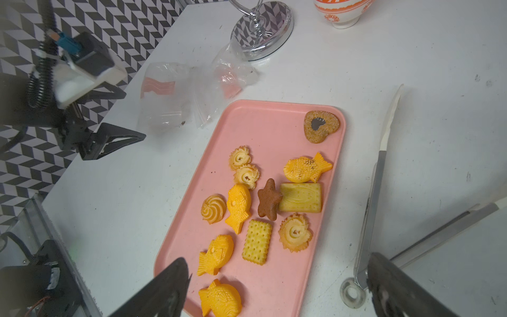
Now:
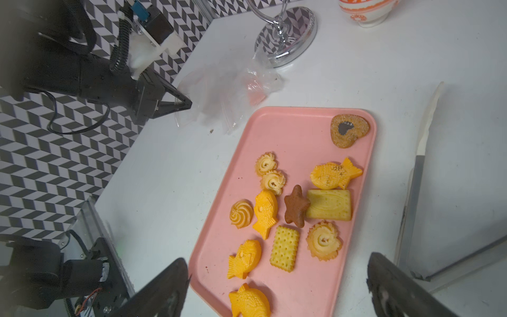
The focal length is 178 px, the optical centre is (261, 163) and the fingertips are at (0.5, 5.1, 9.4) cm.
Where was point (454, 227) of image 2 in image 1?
[409, 216]
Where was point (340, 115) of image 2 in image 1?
[313, 111]
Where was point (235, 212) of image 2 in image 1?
[207, 207]
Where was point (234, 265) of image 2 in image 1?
[205, 261]
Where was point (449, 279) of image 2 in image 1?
[405, 261]
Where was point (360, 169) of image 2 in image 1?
[330, 164]
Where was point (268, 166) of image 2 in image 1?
[242, 160]
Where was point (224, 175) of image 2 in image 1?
[195, 169]
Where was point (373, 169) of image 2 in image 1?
[342, 163]
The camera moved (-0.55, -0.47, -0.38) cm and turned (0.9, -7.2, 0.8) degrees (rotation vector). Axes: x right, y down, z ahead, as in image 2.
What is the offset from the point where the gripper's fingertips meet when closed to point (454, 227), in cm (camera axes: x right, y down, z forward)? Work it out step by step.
In image 1: (409, 216)
Lens distortion: small
Without the rotation = (409, 216) rotated by (-0.9, 7.2, -0.8) degrees = (453, 223)
Shift in y = 223 - 227 = -4 px, too small to triangulate
Depth ≈ 17.3 cm
Right of the camera ≈ 18.9 cm
Down from the camera ≈ 5.8 cm
From the fingertips = (right, down, depth) - fingertips = (18.9, 5.8, 17.3) - (0.5, 5.1, 9.4) = (18.4, 0.7, 7.9) cm
Would closing now pinch that exact spot? no
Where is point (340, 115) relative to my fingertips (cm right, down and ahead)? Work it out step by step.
In image 1: (313, 111)
Lens distortion: small
Without the rotation = (313, 111) rotated by (-0.9, 7.2, -0.8) degrees = (337, 111)
Shift in y = 111 - 115 = -4 px, too small to triangulate
Depth ≈ 26.5 cm
Right of the camera ≈ 11.8 cm
Down from the camera ≈ -6.8 cm
From the fingertips = (right, down, depth) - fingertips = (11.8, -6.8, 26.5) - (0.5, 5.1, 9.4) = (11.3, -11.9, 17.1) cm
Would closing now pinch that exact spot? no
